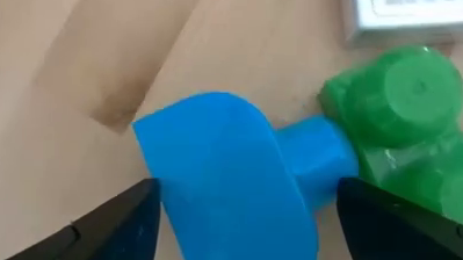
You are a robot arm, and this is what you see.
I need the distance between the fingertips and the blue toy @ (238, 196). A rough figure will do. Tell me briefly.
The fingertips are 5 mm from the blue toy @ (238, 196).
Q: fingertip offset to the green block @ (420, 138) in gripper frame? A rough figure will do. Reply in plain English.
46 mm to the right, 18 mm up and 2 mm back from the fingertips.
